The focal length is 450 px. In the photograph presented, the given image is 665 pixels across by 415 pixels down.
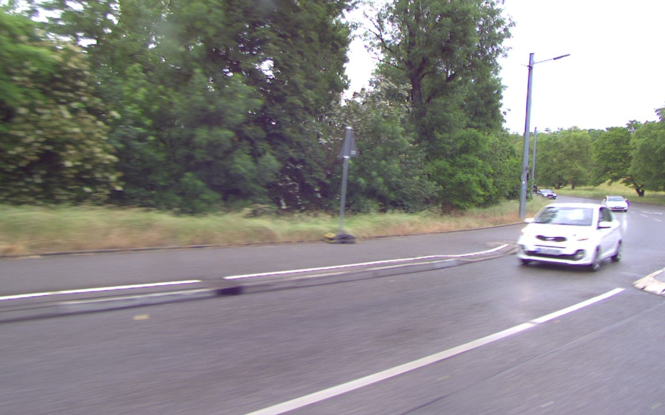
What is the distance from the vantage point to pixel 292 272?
305 inches

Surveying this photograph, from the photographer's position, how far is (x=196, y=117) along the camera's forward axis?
14.0 metres

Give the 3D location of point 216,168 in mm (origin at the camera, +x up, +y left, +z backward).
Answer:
(1222, 3795, -14482)

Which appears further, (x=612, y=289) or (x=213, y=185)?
(x=213, y=185)

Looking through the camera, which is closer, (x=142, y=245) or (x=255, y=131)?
(x=142, y=245)

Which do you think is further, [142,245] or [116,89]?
[116,89]

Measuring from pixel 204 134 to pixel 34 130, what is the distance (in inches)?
173

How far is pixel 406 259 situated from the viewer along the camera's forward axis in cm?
982

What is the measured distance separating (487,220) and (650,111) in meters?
50.8

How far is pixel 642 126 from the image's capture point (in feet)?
195

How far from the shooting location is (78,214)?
26.8 ft

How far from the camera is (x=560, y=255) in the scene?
36.4 feet

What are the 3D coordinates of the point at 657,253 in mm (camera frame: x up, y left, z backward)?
(-1205, -8892, -13198)

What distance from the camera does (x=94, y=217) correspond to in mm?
8017

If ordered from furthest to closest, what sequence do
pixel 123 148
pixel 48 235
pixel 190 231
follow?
pixel 123 148
pixel 190 231
pixel 48 235

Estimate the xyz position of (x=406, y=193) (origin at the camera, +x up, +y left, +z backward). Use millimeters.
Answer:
(574, -3167, -20080)

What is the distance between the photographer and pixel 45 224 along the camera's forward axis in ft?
26.3

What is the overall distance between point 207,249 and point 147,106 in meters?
6.61

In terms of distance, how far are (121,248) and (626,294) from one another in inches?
348

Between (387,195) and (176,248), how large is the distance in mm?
11549

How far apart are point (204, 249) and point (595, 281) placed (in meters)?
7.48

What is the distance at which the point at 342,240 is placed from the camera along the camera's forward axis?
1181 centimetres

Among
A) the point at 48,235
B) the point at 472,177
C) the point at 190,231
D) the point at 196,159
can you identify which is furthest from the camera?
the point at 472,177
